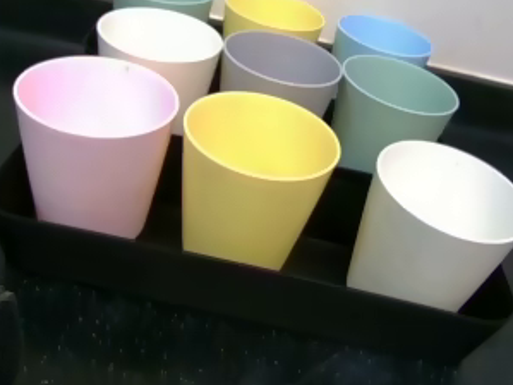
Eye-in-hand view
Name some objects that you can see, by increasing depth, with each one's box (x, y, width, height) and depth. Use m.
1. pink cup: [14, 57, 164, 182]; 0.285 m
2. yellow cup: [182, 91, 158, 179]; 0.308 m
3. green cup: [333, 55, 127, 119]; 0.332 m
4. white cup: [98, 7, 125, 129]; 0.356 m
5. gray cup: [220, 31, 121, 86]; 0.377 m
6. blue cup: [333, 15, 99, 52]; 0.434 m

